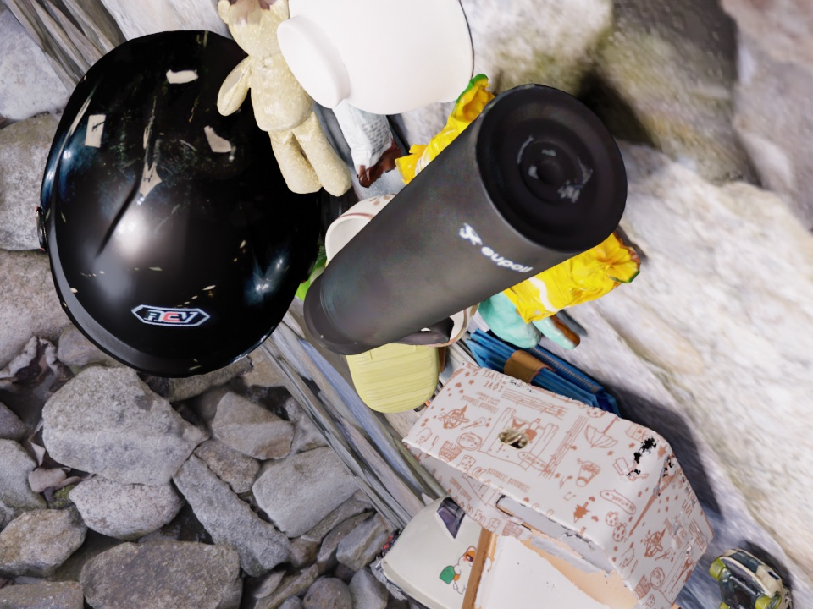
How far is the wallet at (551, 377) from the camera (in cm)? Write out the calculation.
Edges: (465, 342), (614, 397)
Real span ≈ 11.9 cm
Span in the image = √((614 − 465)² + (397 − 342)²) = 159 px
Focal length ≈ 780 px
Distance from the camera = focal length × real span / span in the image = 780 × 11.9 / 159 = 58.4 cm
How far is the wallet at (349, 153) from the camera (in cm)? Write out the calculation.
Edges: (346, 103), (390, 193)
Real span ≈ 7.5 cm
Span in the image = √((390 − 346)² + (193 − 103)²) = 100 px
Distance from the camera = focal length × real span / span in the image = 780 × 7.5 / 100 = 58.5 cm
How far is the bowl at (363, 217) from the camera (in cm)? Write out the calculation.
Edges: (346, 210), (448, 345)
Real span ≈ 11.5 cm
Span in the image = √((448 − 346)² + (345 − 210)²) = 169 px
Distance from the camera = focal length × real span / span in the image = 780 × 11.5 / 169 = 53.1 cm
